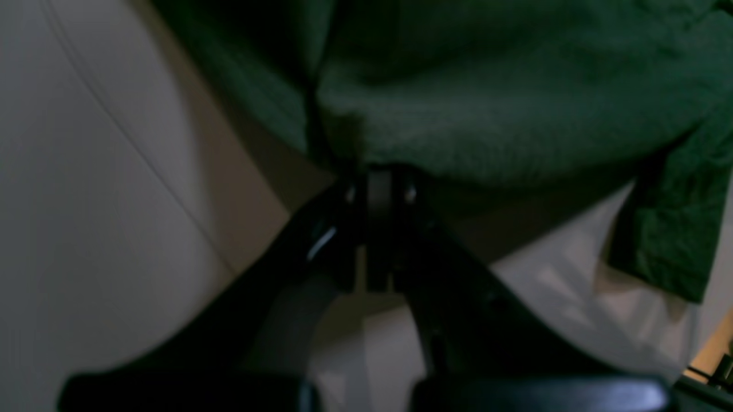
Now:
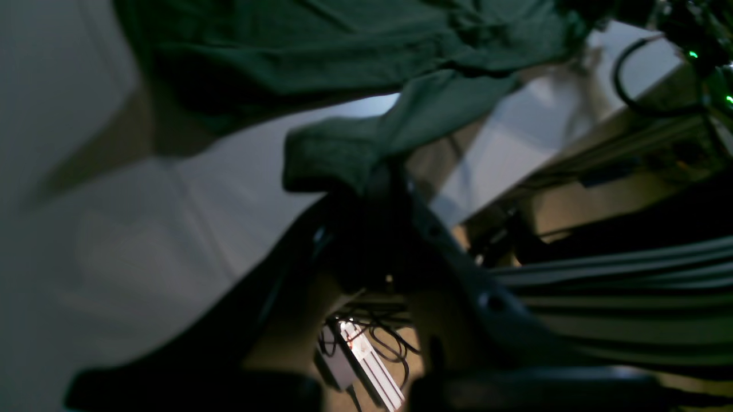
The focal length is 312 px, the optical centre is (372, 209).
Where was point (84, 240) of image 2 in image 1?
out of view
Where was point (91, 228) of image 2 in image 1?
out of view
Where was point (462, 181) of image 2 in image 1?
[693, 323]
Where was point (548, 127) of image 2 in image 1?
out of view
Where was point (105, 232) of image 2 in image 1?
out of view
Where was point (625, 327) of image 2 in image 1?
out of view
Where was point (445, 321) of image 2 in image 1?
on the gripper
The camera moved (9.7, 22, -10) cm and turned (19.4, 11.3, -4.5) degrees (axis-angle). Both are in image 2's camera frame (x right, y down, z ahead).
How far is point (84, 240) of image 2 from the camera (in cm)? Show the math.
In image 1: out of view, so can't triangulate
Depth: about 20.0 cm
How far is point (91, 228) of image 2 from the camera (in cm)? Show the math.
In image 1: out of view, so can't triangulate
Depth: about 20.3 cm
